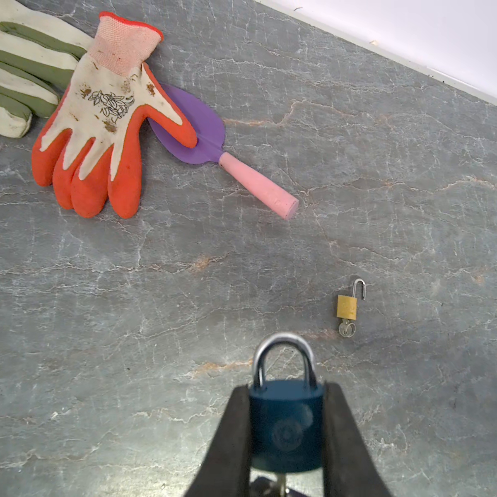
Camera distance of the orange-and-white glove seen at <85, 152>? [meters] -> approx. 0.275 m
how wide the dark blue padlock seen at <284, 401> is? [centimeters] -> approx. 2.1 cm
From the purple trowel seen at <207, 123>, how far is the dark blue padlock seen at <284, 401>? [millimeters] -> approx. 319 mm
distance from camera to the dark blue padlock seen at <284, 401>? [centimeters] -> approx. 8.2 cm
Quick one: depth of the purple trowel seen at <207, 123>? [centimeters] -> approx. 33.1 cm
